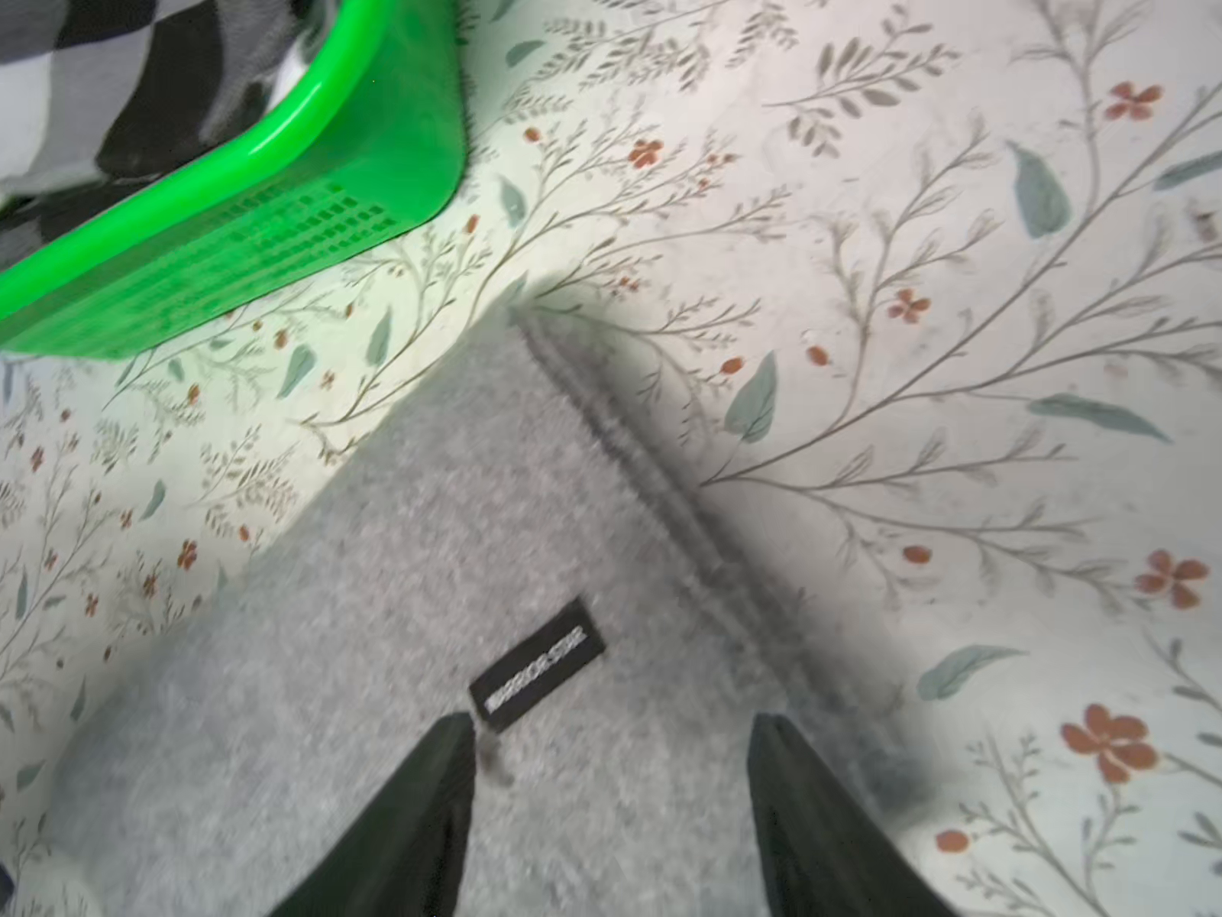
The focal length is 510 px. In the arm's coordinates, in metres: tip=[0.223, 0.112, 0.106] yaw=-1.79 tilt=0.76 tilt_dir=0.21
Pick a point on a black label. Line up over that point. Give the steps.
Black label: pixel (565, 644)
Where the gripper would land: (697, 681)
Offset right in the picture ≈ -0.042 m
Offset up in the picture ≈ 0.007 m
Picture right, in the arm's axes = (cos(yaw), sin(yaw)) = (cos(-1.79), sin(-1.79)) = (-0.217, -0.976)
Picture up, in the arm's axes = (-sin(yaw), cos(yaw)) = (0.976, -0.217)
Move = offset right × picture right + offset up × picture up = -0.042 × (-0.217, -0.976) + 0.007 × (0.976, -0.217) = (0.016, 0.039) m
Target = tip + move = (0.223, 0.112) + (0.016, 0.039) = (0.239, 0.151) m
Distance to move = √(0.016² + 0.039²) = 0.042 m
Lined up before moving (within 0.02 m)? 0.042 ≥ 0.02, so no
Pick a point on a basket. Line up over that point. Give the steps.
Basket: pixel (346, 166)
Where the gripper would land: (697, 681)
Offset right in the picture ≈ -0.138 m
Offset up in the picture ≈ 0.180 m
Picture right, in the arm's axes = (cos(yaw), sin(yaw)) = (cos(-1.79), sin(-1.79)) = (-0.217, -0.976)
Picture up, in the arm's axes = (-sin(yaw), cos(yaw)) = (0.976, -0.217)
Move = offset right × picture right + offset up × picture up = -0.138 × (-0.217, -0.976) + 0.180 × (0.976, -0.217) = (0.206, 0.096) m
Target = tip + move = (0.223, 0.112) + (0.206, 0.096) = (0.429, 0.208) m
Distance to move = √(0.206² + 0.096²) = 0.227 m
Lined up before moving (within 0.02 m)? 0.227 ≥ 0.02, so no
